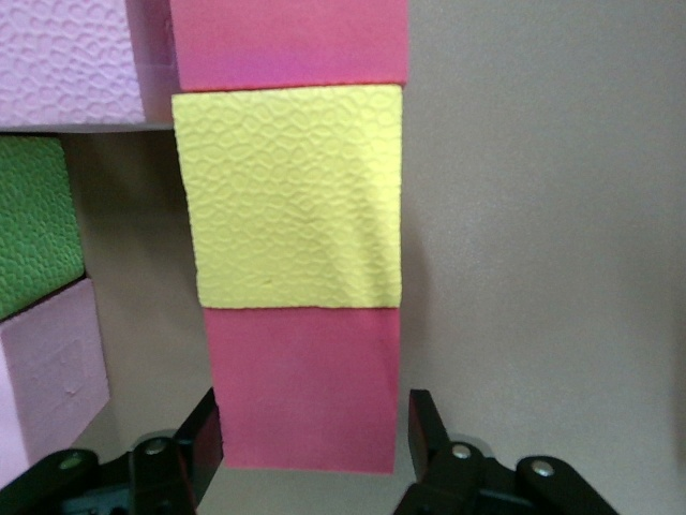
**Question:** Check whether the width of the red block at (306, 387) is under 4 in.
Options: Yes | No
**Answer:** Yes

**Question:** Width of the yellow block at (291, 197) greater than 0.95 in?
Options: Yes | No
**Answer:** Yes

**Question:** How far is the yellow block at (291, 197) from where the picture was taken?
Options: 4.4 in | 2.6 in
**Answer:** 4.4 in

